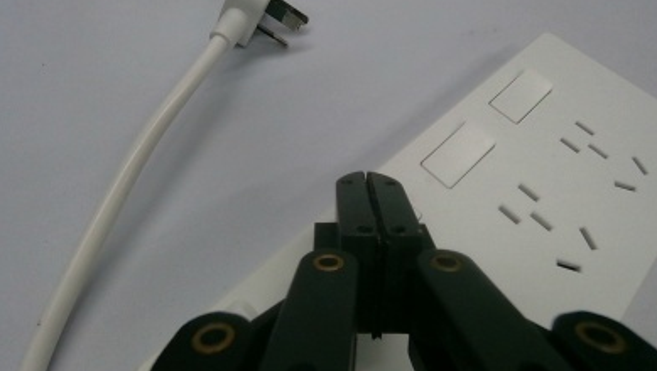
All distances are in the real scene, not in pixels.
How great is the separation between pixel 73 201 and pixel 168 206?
35 mm

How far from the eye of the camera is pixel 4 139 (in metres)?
0.148

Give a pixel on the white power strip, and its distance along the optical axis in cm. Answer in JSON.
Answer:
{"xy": [553, 150], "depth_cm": 13.8}

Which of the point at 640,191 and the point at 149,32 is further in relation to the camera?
the point at 149,32

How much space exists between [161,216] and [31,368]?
0.058 m

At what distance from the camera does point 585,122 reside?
0.146 meters

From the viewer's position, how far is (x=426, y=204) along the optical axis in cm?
12.2

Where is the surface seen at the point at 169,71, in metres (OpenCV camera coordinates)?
(-0.075, -0.054, 0.173)

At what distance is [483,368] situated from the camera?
0.048 m

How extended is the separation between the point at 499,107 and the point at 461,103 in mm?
15

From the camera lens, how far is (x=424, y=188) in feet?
0.409

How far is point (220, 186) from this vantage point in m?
0.147

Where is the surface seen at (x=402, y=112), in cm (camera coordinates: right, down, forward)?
(3.5, -3.5, 17.3)

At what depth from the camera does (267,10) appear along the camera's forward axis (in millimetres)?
173

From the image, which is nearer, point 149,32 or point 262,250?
point 262,250

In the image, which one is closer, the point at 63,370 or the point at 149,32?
the point at 63,370

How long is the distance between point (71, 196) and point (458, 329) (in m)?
0.146

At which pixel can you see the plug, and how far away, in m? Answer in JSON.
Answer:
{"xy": [260, 14], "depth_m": 0.164}

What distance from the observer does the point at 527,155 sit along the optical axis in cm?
13.5
